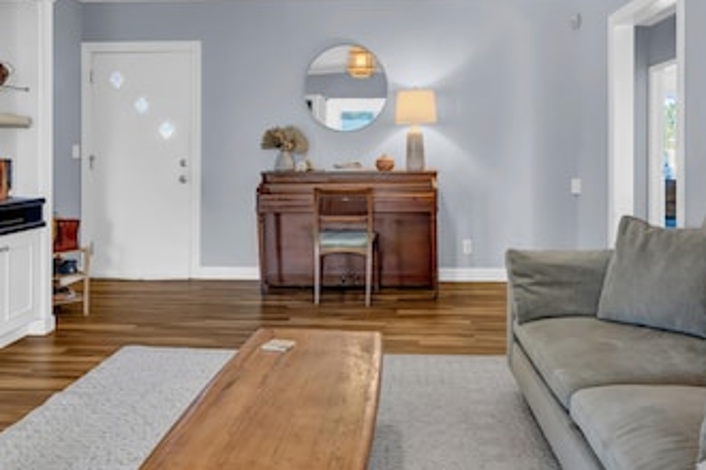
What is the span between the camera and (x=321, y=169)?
567 centimetres

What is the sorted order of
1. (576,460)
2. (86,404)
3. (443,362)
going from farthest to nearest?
(443,362)
(86,404)
(576,460)

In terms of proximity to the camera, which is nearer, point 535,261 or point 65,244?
point 535,261

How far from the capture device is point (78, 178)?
5.84m

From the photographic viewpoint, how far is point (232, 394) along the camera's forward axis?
79.4 inches

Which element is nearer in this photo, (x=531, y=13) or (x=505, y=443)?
(x=505, y=443)

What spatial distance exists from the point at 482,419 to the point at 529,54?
3.68 meters

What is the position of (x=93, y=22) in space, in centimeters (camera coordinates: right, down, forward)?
(-229, -189, 578)

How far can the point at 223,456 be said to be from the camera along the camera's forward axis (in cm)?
161

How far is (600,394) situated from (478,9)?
4.29 meters

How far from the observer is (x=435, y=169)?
551 cm

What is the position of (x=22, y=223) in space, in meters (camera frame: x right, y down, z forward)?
(-1.91, -0.08, 3.89)

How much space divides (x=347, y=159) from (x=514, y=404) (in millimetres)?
3154

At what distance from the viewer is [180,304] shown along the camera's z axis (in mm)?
4921

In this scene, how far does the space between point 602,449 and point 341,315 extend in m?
2.91

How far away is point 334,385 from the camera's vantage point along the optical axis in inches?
82.7

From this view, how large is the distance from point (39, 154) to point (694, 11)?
3762 millimetres

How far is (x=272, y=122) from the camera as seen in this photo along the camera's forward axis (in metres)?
5.70

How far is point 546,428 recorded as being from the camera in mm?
2347

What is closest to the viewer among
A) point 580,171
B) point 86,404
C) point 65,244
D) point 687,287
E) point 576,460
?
point 576,460

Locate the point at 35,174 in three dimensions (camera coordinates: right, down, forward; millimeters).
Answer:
(-1920, -377, 4040)

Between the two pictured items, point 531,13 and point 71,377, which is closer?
point 71,377

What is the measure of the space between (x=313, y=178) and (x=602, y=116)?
2.26 meters
